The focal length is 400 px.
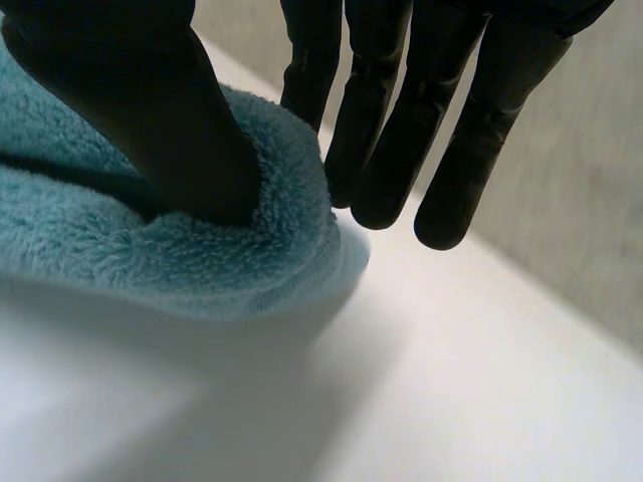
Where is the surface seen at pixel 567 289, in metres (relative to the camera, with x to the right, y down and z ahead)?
(0.355, 0.074, 0.559)

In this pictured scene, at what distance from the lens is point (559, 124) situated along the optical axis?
0.520 metres

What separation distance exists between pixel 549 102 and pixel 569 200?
13.3 cm

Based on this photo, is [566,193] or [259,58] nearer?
[566,193]

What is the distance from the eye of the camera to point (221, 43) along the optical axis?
77.8cm

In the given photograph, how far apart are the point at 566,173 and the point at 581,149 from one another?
0.113 feet

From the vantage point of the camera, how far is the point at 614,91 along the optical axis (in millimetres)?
482

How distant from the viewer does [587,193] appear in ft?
1.703

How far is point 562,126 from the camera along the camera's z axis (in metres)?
0.518

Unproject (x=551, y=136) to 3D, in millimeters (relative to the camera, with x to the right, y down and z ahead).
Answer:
(313, -137, 527)

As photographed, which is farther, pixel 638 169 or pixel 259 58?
pixel 259 58

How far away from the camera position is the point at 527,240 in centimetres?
57.0

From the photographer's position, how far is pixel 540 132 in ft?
1.748

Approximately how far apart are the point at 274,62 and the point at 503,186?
1.494 ft

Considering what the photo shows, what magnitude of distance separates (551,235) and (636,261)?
0.102 m

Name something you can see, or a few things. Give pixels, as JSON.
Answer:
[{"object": "towel", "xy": [151, 251]}]

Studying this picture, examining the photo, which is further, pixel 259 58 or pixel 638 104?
pixel 259 58

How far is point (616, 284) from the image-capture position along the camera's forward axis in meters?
0.524
